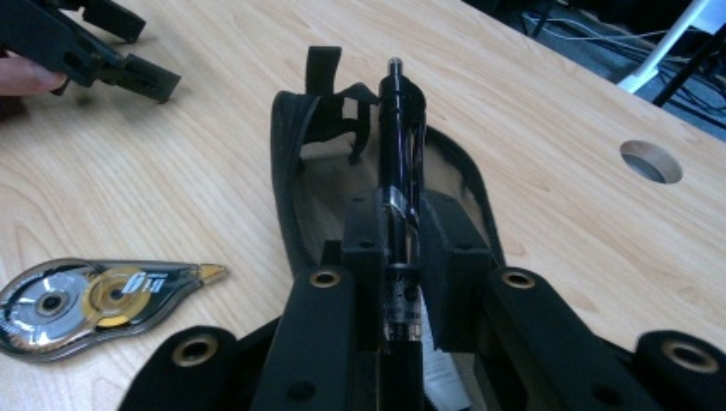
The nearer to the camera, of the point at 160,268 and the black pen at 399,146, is the black pen at 399,146.
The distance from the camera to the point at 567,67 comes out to 0.383 m.
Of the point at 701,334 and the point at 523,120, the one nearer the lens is the point at 701,334.
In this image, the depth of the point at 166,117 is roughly 0.278 m.
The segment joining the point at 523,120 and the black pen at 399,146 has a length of 0.232 m.
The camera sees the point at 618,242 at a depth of 0.254 m.
